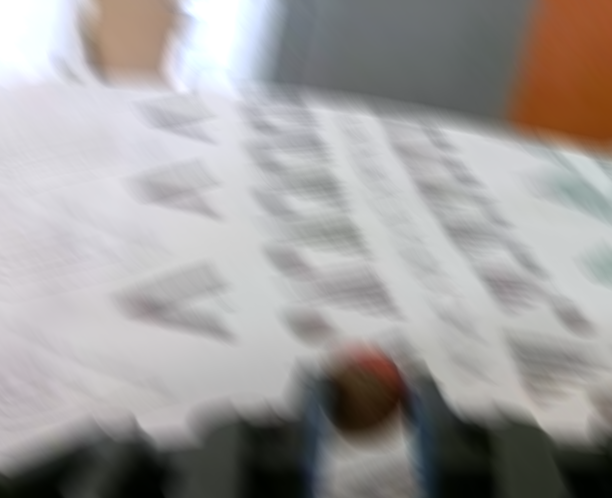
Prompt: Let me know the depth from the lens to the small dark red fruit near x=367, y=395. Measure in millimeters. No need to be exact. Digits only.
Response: 141

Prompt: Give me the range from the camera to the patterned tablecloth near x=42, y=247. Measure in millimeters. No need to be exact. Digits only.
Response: 253

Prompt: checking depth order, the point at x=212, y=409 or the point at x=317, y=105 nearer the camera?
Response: point at x=212, y=409

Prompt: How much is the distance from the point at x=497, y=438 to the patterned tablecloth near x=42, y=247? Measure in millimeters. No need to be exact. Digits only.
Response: 217

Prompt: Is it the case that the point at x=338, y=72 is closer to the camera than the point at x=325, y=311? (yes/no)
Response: no

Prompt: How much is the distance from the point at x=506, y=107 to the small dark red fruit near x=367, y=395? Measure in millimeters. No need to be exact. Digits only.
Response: 1723

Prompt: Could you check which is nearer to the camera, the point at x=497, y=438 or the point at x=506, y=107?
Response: point at x=497, y=438

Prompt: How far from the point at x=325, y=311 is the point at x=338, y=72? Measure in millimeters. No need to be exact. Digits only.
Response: 1457

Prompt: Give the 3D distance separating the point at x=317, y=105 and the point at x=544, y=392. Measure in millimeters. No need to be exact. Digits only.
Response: 259

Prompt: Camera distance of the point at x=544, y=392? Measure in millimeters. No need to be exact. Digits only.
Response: 240

